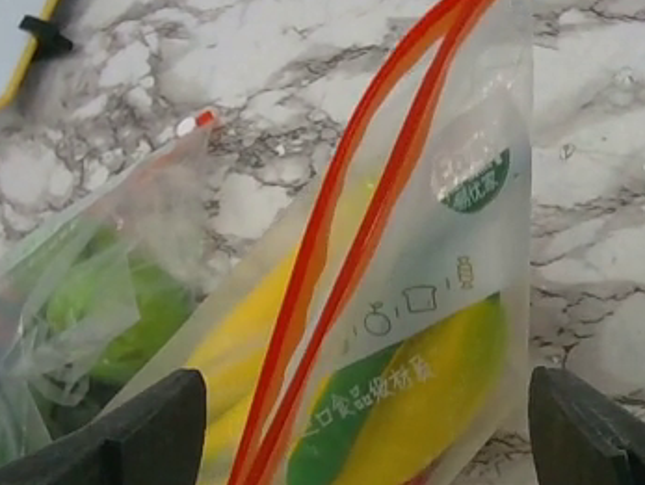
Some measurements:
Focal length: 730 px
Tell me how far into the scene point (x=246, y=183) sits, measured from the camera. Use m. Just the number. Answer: 0.471
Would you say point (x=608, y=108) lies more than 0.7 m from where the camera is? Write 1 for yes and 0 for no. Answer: 0
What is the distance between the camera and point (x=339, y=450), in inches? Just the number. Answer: 8.4
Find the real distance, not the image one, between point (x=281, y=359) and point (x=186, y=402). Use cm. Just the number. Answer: 4.6
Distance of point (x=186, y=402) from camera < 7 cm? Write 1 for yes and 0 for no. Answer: 0
